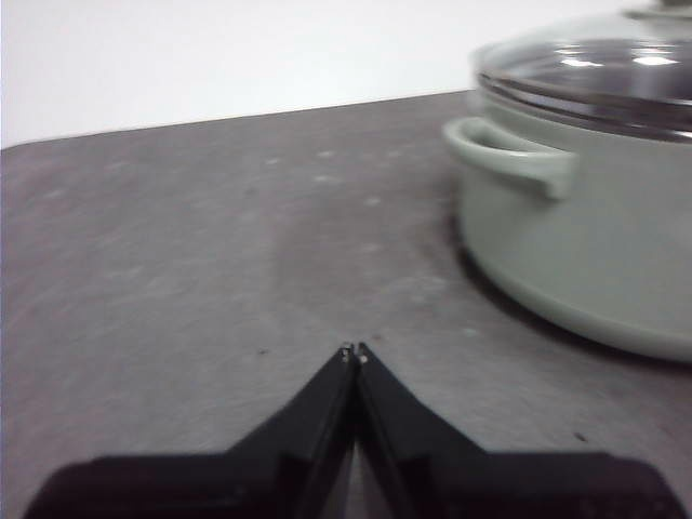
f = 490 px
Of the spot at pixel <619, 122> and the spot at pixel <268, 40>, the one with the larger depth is the spot at pixel <268, 40>.
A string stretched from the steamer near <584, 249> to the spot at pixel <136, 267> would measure 12.7 in.
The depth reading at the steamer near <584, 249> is 9.8 in.
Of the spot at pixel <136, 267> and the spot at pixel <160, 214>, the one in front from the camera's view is the spot at pixel <136, 267>.
